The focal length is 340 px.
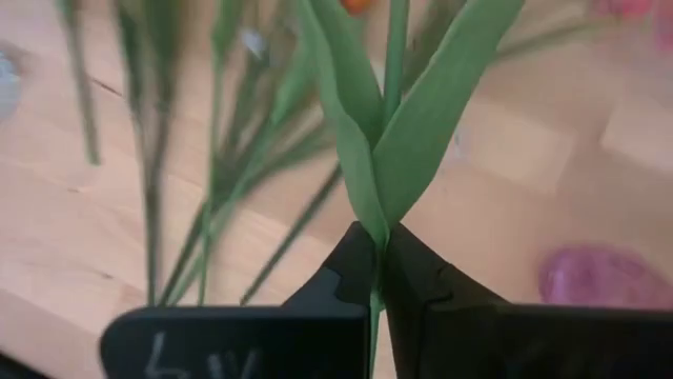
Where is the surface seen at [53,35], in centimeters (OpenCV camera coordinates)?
(-23.7, -12.7, 28.4)

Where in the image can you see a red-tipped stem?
(394, 63)

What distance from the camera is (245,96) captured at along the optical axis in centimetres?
26.4

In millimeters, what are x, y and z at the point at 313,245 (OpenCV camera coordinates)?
(-16, 44, 258)

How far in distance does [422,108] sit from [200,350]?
9.0 centimetres

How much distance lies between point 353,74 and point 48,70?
0.995 ft

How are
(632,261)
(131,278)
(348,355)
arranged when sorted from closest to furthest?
(348,355), (632,261), (131,278)

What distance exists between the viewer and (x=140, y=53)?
10.70 inches

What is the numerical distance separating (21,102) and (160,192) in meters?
0.146

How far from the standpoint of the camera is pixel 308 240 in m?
0.258

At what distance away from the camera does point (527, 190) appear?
0.808 ft

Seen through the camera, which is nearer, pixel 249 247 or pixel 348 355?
pixel 348 355

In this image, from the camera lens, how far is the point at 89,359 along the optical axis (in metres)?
0.269

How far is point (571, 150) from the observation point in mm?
245

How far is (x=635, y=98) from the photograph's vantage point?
0.243m

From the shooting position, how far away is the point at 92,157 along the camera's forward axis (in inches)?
10.88

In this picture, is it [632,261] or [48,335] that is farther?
[48,335]

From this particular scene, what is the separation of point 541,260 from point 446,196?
80 mm
